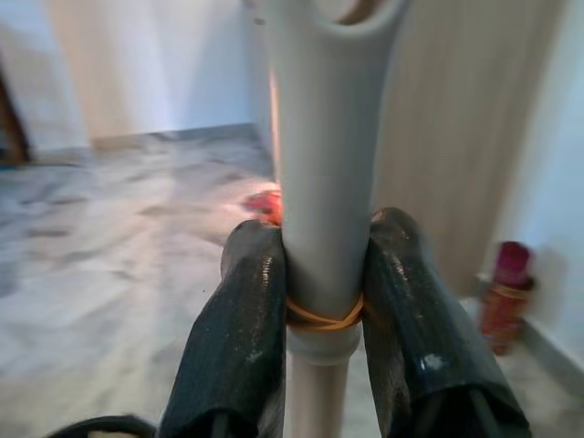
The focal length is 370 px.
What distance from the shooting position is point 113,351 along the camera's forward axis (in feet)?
3.433

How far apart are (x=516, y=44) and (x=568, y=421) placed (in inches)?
33.13

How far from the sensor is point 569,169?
2.730 ft

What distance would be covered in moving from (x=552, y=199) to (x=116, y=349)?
1208 millimetres

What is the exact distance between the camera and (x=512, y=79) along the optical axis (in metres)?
0.835

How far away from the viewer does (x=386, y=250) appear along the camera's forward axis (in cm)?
7.5

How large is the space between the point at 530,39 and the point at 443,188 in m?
0.368

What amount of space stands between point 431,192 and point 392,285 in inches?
35.29

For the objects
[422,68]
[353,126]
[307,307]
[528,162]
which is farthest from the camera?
[528,162]

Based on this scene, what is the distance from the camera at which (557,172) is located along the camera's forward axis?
2.809ft

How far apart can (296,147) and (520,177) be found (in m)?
1.056

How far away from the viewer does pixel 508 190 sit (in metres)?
0.972

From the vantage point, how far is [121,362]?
3.313ft

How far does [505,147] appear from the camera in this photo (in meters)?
0.902

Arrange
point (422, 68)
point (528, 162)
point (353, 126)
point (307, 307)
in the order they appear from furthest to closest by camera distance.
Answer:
point (528, 162) > point (422, 68) > point (307, 307) > point (353, 126)

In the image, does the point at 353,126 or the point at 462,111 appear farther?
the point at 462,111

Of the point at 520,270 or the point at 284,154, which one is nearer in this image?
the point at 284,154

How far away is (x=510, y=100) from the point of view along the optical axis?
85.3cm

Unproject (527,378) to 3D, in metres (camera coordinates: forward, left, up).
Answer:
(0.916, -0.578, -0.399)

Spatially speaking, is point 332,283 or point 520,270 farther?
point 520,270

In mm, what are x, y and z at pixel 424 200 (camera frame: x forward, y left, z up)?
(911, -318, 43)

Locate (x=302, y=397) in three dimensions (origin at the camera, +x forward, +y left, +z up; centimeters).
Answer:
(10.9, -0.2, -5.3)

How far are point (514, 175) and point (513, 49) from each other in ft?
1.013
